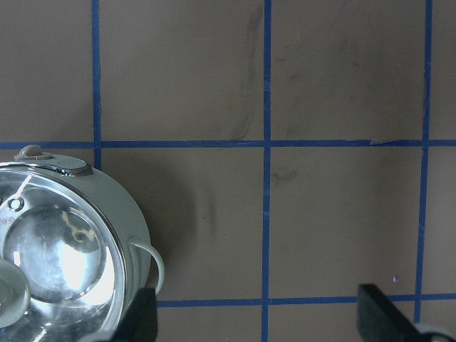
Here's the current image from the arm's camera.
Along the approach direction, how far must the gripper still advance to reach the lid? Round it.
26 centimetres

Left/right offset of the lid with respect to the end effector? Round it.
left 23 centimetres

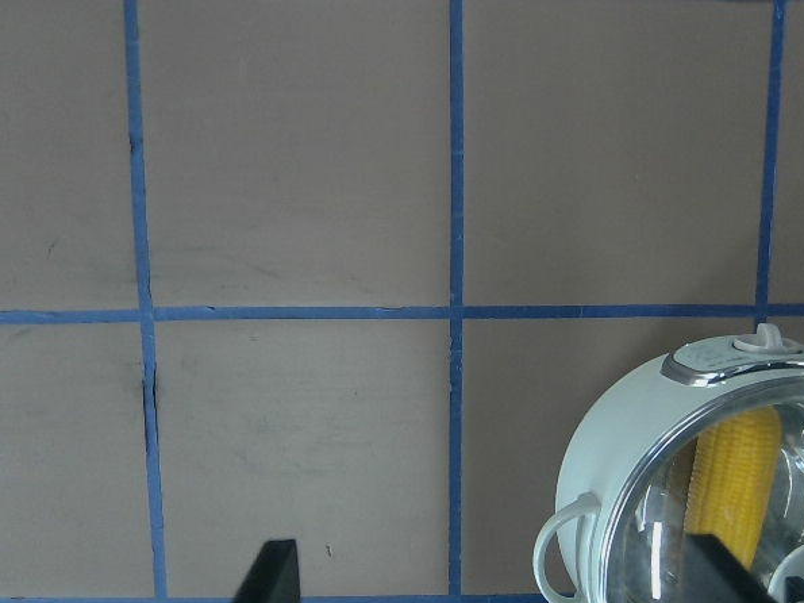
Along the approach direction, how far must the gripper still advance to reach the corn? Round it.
24 centimetres

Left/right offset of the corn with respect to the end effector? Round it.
right 18 centimetres

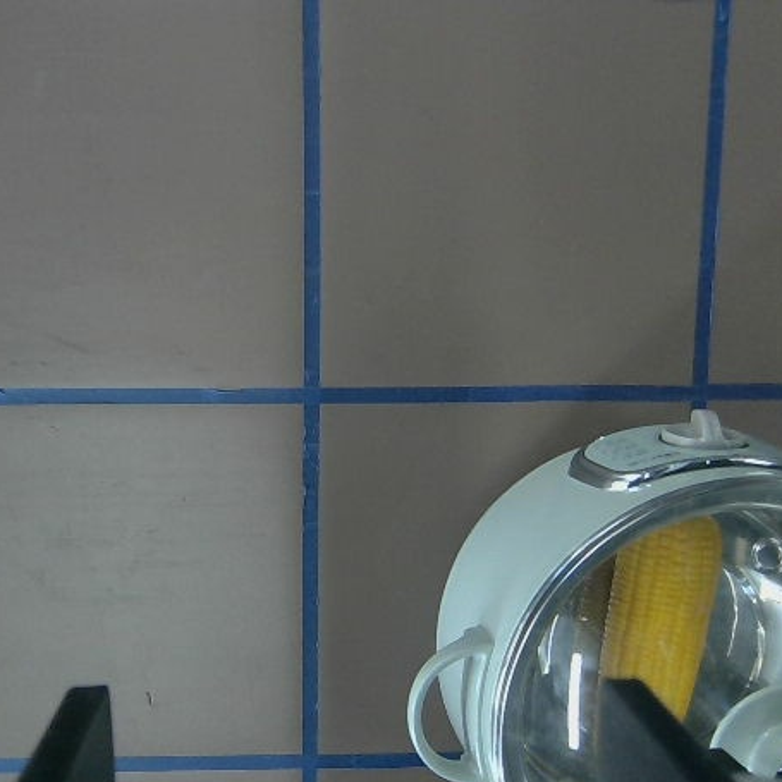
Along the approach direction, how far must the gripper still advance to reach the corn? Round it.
24 centimetres

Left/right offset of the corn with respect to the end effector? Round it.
right 18 centimetres

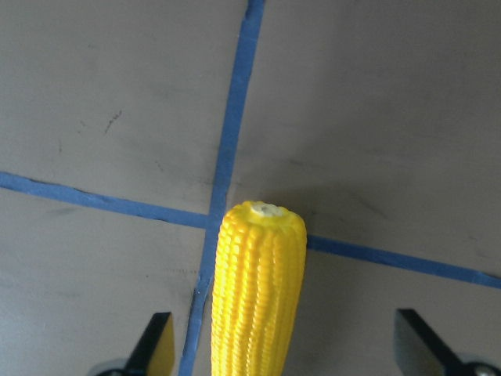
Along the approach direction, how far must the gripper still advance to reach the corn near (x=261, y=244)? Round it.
3 centimetres

